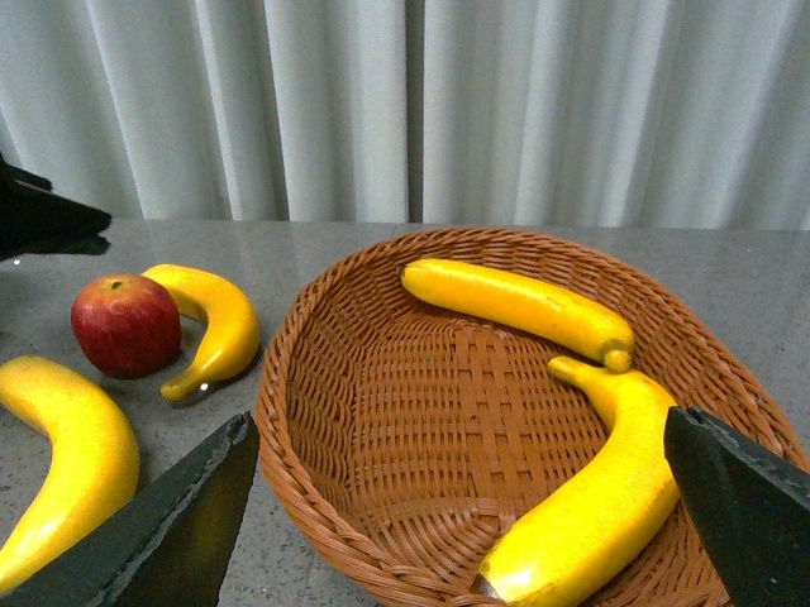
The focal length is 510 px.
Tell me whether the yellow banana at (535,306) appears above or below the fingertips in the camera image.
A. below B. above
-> B
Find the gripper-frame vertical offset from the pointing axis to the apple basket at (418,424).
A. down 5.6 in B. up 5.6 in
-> A
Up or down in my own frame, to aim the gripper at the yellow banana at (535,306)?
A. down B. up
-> A
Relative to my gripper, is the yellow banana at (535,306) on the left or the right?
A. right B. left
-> A
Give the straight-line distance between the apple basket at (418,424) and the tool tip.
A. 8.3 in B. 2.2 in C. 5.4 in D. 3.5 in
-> A
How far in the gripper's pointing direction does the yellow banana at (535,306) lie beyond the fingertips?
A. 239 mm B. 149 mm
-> A
